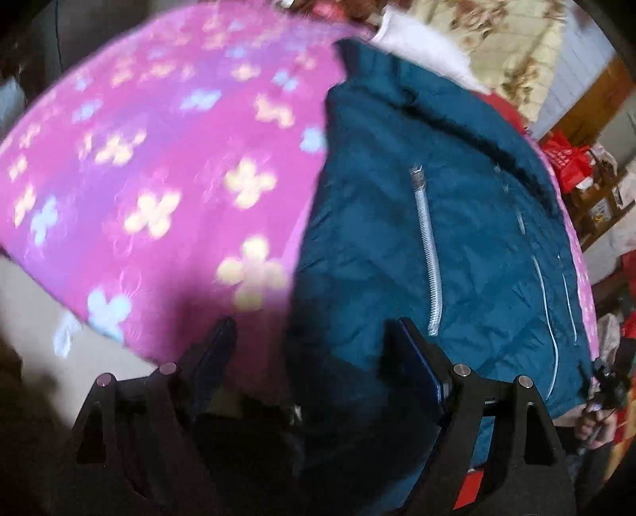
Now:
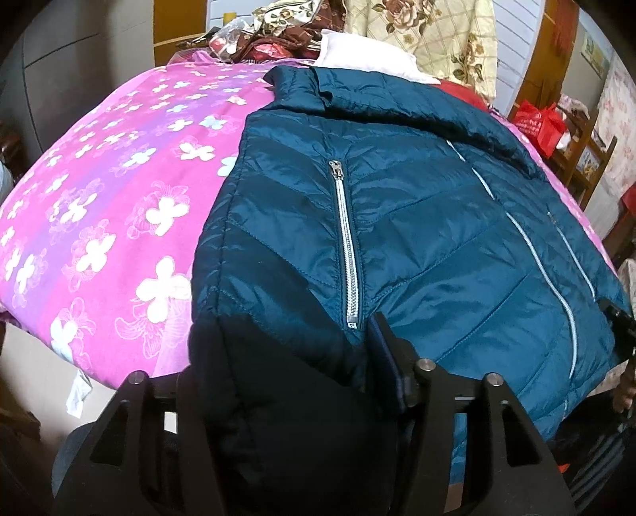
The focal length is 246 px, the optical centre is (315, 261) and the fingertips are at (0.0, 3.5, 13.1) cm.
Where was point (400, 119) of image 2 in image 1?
[466, 136]
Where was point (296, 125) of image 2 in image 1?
[384, 117]
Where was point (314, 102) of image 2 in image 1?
[394, 93]
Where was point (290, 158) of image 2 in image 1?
[381, 154]
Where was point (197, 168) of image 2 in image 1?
[277, 133]
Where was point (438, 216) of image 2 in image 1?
[491, 250]
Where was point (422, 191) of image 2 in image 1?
[481, 221]
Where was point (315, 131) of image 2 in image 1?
[399, 129]
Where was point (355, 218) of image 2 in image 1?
[434, 235]
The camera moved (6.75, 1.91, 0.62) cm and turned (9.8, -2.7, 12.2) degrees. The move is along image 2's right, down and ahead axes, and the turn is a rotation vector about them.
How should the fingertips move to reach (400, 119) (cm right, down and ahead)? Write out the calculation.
Same point in image 1: (466, 136)
Lens distortion: too large to triangulate
Estimated depth ≈ 25.7 cm
Right of the camera ≈ 10.7 cm
Down from the camera ≈ -17.7 cm
Offset = (right, down, depth) - fingertips = (10.7, -17.7, 25.7) - (0.0, 3.5, 13.1) = (10.7, -21.2, 12.6) cm
Between the fingers? no
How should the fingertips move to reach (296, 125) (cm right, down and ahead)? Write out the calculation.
Same point in image 1: (384, 117)
Lens distortion: too large to triangulate
Estimated depth ≈ 21.7 cm
Right of the camera ≈ -1.9 cm
Down from the camera ≈ -13.5 cm
Offset = (right, down, depth) - fingertips = (-1.9, -13.5, 21.7) - (0.0, 3.5, 13.1) = (-1.9, -17.0, 8.6) cm
Between the fingers? no
